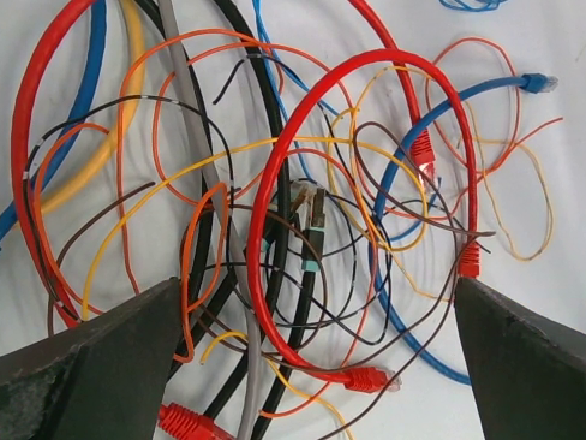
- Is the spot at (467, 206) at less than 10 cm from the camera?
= No
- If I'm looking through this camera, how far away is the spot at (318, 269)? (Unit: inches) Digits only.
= 9.4
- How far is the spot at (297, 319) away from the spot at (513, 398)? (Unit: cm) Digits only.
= 14.7
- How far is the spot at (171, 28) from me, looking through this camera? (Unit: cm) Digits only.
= 21.1
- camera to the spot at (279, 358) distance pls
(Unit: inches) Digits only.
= 9.4
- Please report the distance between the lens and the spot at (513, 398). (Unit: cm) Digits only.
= 10.0
